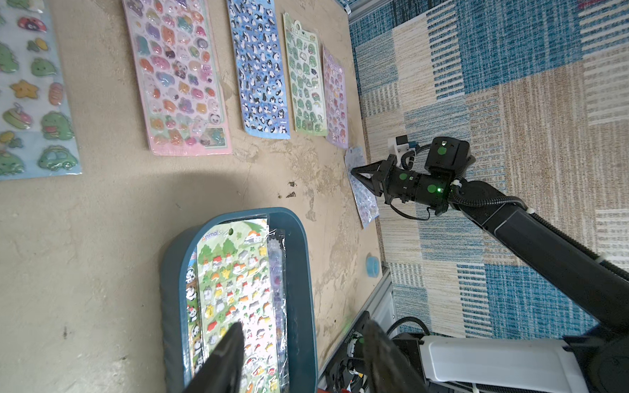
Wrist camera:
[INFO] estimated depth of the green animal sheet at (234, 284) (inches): 10.5
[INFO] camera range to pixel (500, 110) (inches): 21.9
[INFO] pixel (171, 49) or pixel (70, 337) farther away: pixel (171, 49)
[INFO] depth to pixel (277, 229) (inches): 12.2
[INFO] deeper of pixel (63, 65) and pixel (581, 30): pixel (581, 30)
